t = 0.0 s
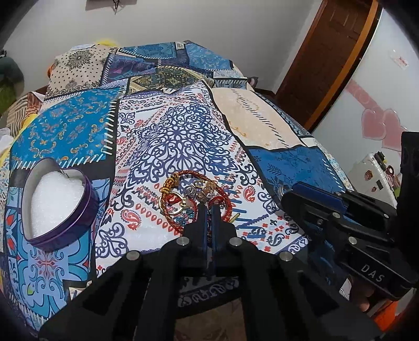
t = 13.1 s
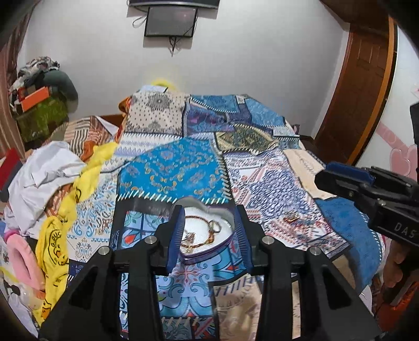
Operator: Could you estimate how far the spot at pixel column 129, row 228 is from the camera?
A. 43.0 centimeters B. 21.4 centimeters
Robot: B.
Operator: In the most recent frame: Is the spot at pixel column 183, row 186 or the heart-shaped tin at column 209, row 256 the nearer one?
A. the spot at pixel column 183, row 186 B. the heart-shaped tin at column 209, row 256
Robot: B.
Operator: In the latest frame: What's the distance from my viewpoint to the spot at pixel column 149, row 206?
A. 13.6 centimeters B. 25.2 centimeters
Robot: B.
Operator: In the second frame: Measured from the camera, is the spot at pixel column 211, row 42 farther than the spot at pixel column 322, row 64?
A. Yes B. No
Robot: B.
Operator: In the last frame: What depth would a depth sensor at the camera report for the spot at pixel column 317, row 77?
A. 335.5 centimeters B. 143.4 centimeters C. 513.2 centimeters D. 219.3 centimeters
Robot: B.
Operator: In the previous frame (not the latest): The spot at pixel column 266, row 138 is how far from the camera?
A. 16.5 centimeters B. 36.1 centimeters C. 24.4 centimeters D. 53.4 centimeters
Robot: C.
